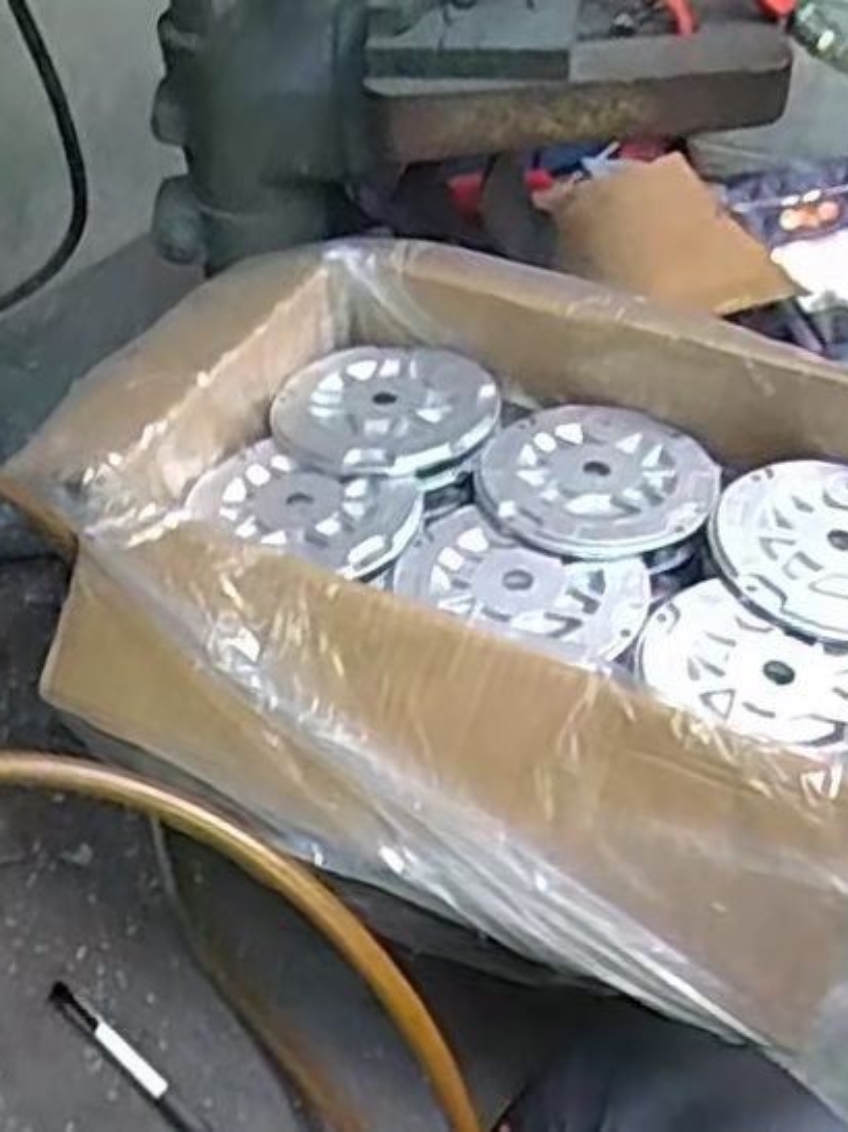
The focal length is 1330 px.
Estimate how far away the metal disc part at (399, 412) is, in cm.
82.4
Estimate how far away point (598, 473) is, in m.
0.767
